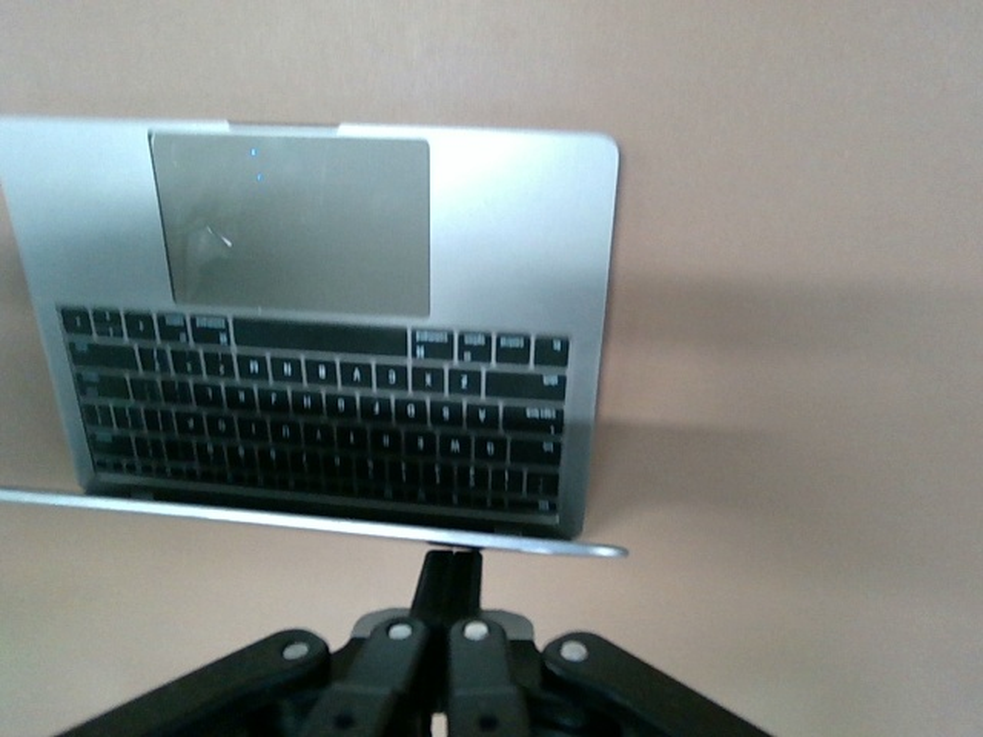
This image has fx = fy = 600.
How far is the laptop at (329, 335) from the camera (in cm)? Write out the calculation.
Real span ≈ 30.4 cm
Edges: (40, 328), (600, 342)
Apparent span = sqrt((600 - 40)^2 + (342 - 328)^2) = 560 px
Distance from the camera = focal length * real span / apparent span = 600 * 30.4 / 560 = 32.6 cm
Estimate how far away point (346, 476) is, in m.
0.33
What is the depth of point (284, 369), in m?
0.31
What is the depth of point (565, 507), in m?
0.32
